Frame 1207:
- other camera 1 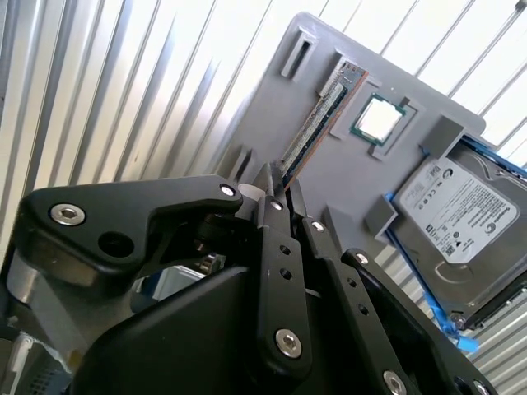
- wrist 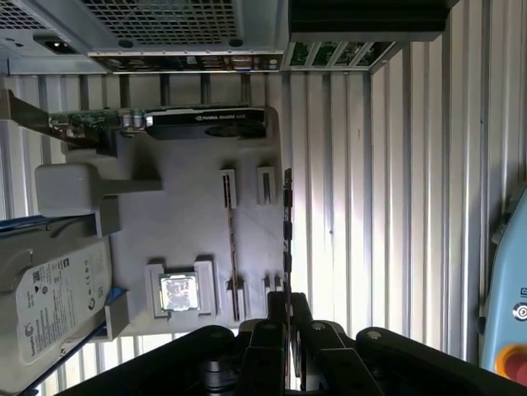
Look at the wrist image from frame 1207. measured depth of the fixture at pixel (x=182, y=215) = 0.316 m
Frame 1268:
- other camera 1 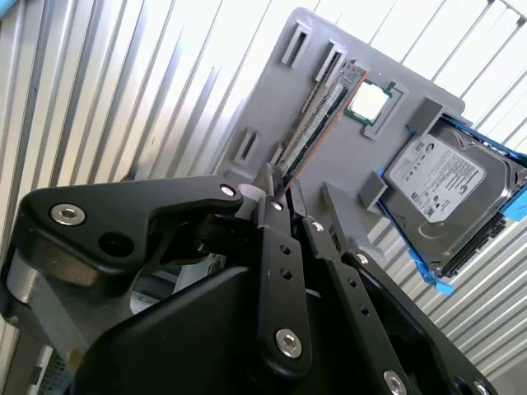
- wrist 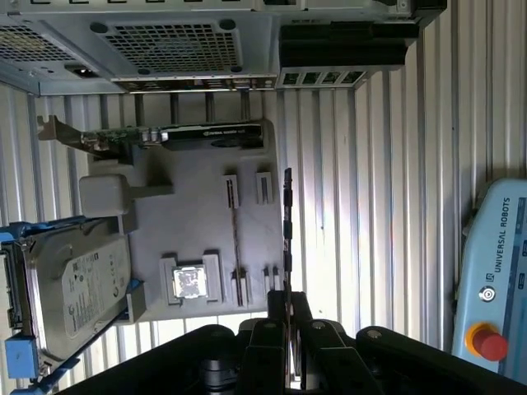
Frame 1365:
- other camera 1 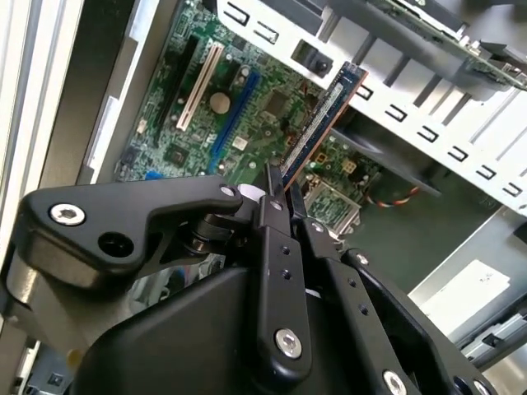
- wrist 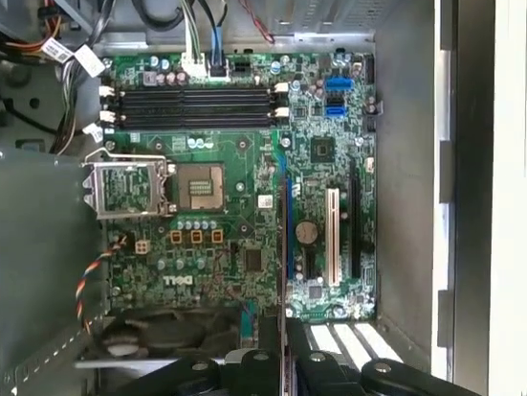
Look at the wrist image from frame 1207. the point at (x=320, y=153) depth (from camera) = 0.318 m
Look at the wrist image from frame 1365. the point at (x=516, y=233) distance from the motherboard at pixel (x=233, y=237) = 0.272 m
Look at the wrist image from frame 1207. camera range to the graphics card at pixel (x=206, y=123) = 0.241 m
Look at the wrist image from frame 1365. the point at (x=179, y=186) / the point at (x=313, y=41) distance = 0.178 m
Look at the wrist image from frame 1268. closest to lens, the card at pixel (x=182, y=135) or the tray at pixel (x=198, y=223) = The card
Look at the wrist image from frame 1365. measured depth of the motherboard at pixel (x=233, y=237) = 0.344 m
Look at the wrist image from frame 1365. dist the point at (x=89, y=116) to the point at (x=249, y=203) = 0.167 m
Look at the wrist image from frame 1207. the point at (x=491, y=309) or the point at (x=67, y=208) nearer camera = The point at (x=67, y=208)
